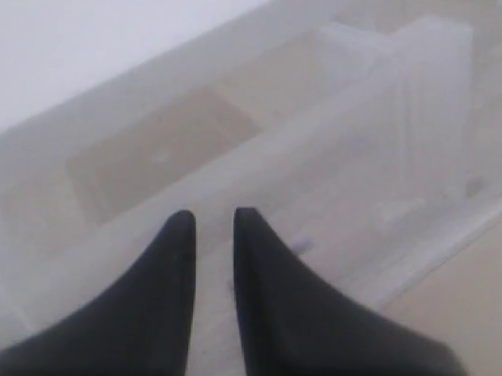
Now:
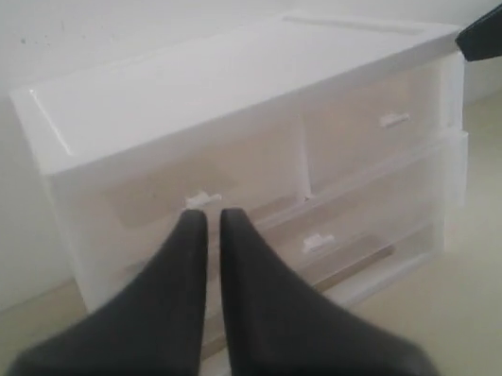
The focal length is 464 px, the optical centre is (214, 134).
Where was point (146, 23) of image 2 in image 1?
out of view
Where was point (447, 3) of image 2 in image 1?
out of view
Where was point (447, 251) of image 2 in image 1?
out of view
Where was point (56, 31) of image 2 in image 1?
out of view
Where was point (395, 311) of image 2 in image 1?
[492, 258]
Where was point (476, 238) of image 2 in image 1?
out of view
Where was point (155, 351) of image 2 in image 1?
on the gripper
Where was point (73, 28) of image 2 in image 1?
out of view
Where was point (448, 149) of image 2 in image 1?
out of view
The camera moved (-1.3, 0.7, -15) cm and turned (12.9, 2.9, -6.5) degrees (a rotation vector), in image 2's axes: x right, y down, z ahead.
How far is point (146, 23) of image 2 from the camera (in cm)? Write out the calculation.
In image 1: out of view, so can't triangulate
Estimated depth: about 51.1 cm
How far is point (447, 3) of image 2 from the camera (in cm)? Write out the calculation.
In image 1: out of view, so can't triangulate
Estimated depth: about 71.1 cm
